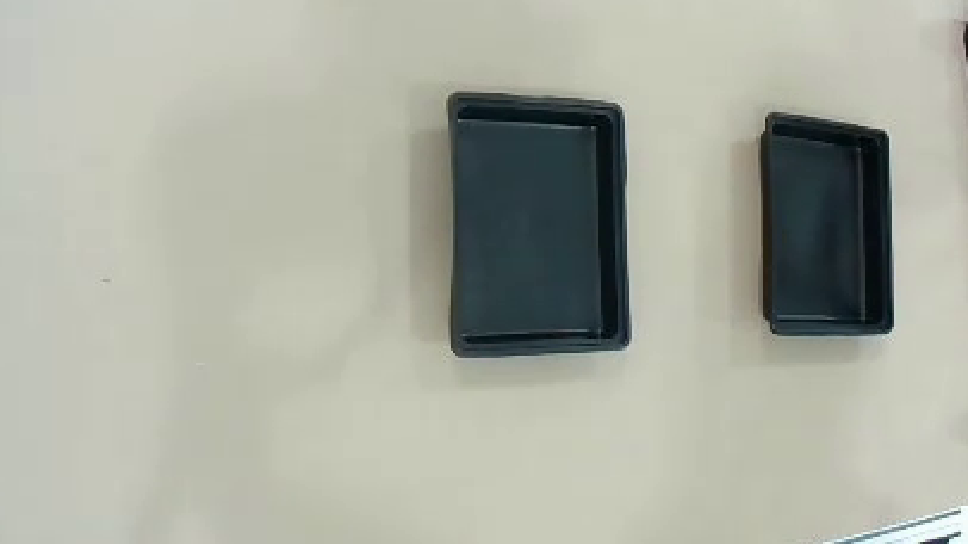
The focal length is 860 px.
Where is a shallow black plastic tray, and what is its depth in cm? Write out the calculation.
Location: (540, 163)
Opposite edges: (455, 225), (624, 223)
Apparent span = √((624 − 455)² + (225 − 223)²) = 169 px
Real span ≈ 12.9 cm
Depth = focal length × real span / apparent span = 860 × 12.9 / 169 = 65.6 cm
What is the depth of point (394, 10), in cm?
60.3
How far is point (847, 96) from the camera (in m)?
0.773
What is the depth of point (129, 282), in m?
0.533
